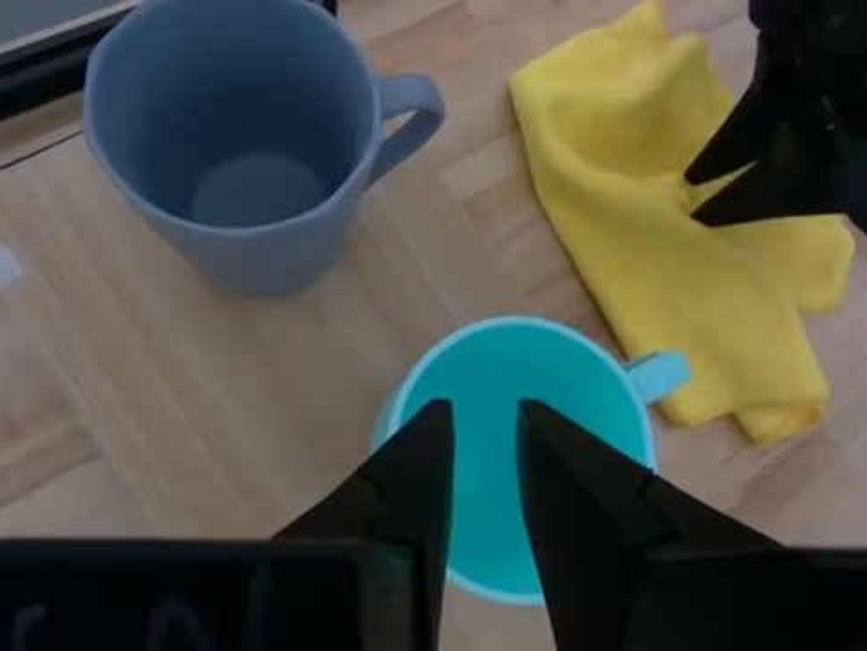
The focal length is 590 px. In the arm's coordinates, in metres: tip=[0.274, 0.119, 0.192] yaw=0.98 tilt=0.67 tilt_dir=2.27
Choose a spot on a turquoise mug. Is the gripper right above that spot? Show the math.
Turquoise mug: pixel (515, 358)
Spot straight below the gripper: (381, 475)
Offset right in the picture ≈ 0.037 m
Offset up in the picture ≈ 0.037 m
Picture right, in the arm's axes = (cos(yaw), sin(yaw)) = (cos(0.98), sin(0.98)) = (0.557, 0.830)
Picture up, in the arm's axes = (-sin(yaw), cos(yaw)) = (-0.830, 0.557)
Move = offset right × picture right + offset up × picture up = 0.037 × (0.557, 0.830) + 0.037 × (-0.830, 0.557) = (-0.010, 0.051) m
Goal = tip + move = (0.274, 0.119) + (-0.010, 0.051) = (0.264, 0.170) m
Distance to move = √((-0.010)² + 0.051²) = 0.052 m
Lined up (within 0.02 m)? 0.052 ≥ 0.02, so no
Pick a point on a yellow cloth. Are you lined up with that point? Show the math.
Yellow cloth: pixel (701, 288)
Spot straight below the gripper: (381, 475)
Offset right in the picture ≈ 0.180 m
Offset up in the picture ≈ 0.104 m
Picture right, in the arm's axes = (cos(yaw), sin(yaw)) = (cos(0.98), sin(0.98)) = (0.557, 0.830)
Picture up, in the arm's axes = (-sin(yaw), cos(yaw)) = (-0.830, 0.557)
Move = offset right × picture right + offset up × picture up = 0.180 × (0.557, 0.830) + 0.104 × (-0.830, 0.557) = (0.014, 0.207) m
Goal = tip + move = (0.274, 0.119) + (0.014, 0.207) = (0.288, 0.326) m
Distance to move = √(0.014² + 0.207²) = 0.207 m
Lined up (within 0.02 m)? 0.207 ≥ 0.02, so no
